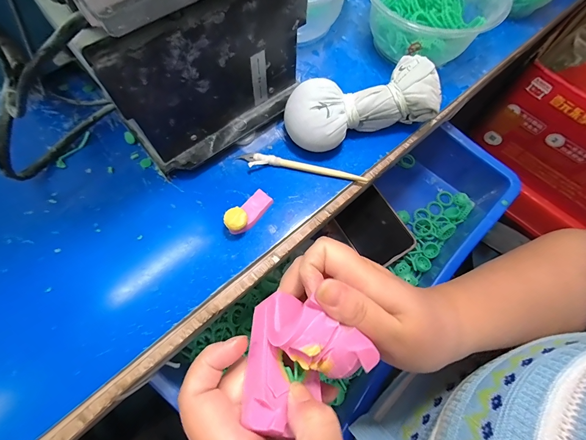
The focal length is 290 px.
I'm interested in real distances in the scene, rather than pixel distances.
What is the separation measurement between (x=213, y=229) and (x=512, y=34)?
404mm

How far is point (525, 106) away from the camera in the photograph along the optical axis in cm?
48.6

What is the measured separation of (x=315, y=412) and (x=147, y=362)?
13.6cm

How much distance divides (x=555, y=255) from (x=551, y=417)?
0.493 feet

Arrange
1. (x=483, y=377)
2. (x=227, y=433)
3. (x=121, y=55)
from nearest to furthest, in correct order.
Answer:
1. (x=227, y=433)
2. (x=121, y=55)
3. (x=483, y=377)

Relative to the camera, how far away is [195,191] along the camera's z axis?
255 millimetres

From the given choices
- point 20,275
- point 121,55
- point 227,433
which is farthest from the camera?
point 20,275

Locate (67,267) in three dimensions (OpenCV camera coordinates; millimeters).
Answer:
(-177, 37, 227)

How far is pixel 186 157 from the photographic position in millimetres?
251

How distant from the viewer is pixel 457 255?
0.315 meters

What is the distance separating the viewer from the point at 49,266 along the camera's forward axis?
22.7cm

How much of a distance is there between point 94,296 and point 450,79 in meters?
0.390

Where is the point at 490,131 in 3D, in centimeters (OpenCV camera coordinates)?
(38.4, -17.3, 56.2)

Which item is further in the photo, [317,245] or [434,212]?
[434,212]

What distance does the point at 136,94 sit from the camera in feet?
0.595

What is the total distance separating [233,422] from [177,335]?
0.094m

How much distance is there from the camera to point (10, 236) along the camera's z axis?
0.776 feet

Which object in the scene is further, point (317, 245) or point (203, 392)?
point (317, 245)

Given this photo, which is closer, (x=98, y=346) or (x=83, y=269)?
(x=98, y=346)

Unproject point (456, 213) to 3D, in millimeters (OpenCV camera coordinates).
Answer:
(225, -9, 398)

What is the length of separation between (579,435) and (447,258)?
10.02 inches

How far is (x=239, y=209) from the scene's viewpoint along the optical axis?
231 millimetres

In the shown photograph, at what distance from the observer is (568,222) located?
0.564 meters
